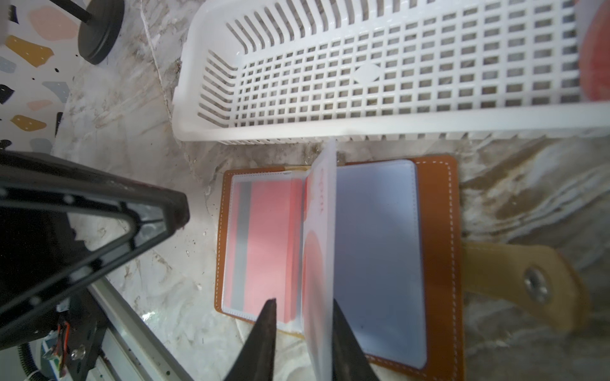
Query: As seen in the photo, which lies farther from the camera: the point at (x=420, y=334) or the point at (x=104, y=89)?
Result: Comparing the point at (x=104, y=89) and the point at (x=420, y=334), the more distant object is the point at (x=104, y=89).
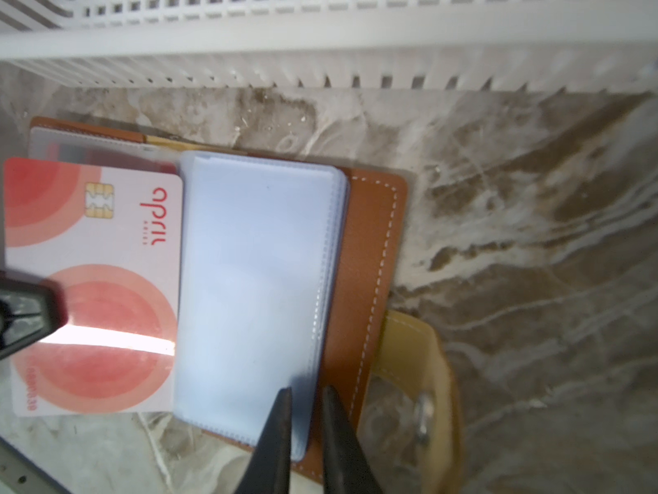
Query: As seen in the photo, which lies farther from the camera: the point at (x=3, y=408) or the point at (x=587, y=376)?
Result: Comparing the point at (x=587, y=376) and the point at (x=3, y=408), the more distant object is the point at (x=3, y=408).
